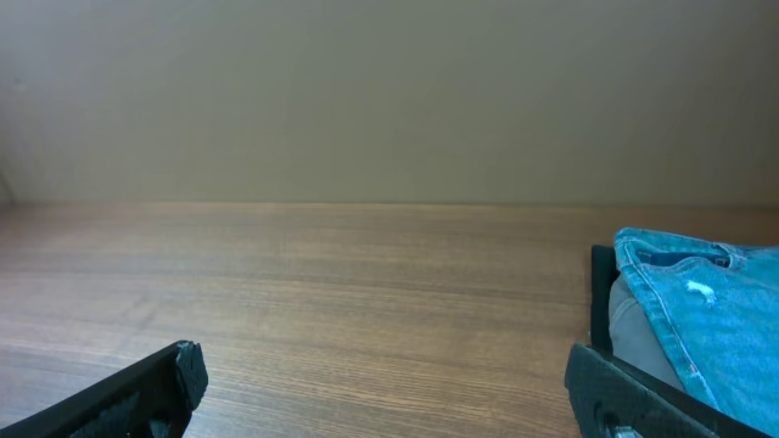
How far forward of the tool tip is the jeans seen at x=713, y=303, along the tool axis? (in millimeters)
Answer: 184 millimeters forward.
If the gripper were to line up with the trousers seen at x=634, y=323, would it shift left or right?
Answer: Easy: right.
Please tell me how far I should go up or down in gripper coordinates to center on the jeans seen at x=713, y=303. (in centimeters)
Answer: Move 11.9 centimeters down.
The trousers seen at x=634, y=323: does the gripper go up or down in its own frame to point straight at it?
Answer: Move the gripper down.
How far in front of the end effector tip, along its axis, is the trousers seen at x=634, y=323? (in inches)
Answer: 6.8 inches.
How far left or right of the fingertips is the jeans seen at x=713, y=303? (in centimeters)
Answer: I'd say 25.9 centimeters right.
